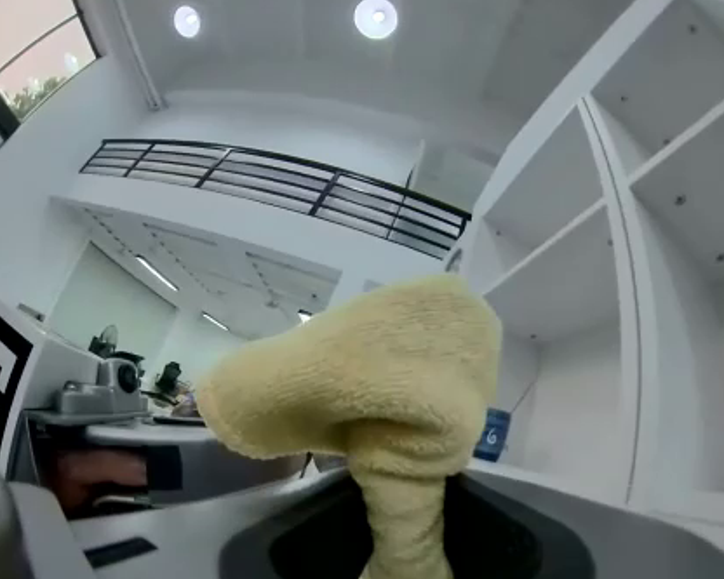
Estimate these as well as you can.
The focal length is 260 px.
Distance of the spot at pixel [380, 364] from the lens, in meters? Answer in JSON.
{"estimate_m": 0.07}
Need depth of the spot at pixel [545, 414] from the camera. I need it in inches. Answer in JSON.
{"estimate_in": 17}
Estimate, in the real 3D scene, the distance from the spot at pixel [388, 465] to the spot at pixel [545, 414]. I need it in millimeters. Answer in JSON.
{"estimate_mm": 572}
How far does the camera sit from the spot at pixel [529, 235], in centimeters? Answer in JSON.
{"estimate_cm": 66}
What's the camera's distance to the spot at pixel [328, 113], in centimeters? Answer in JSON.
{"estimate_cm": 379}
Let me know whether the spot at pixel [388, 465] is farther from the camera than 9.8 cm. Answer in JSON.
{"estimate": false}
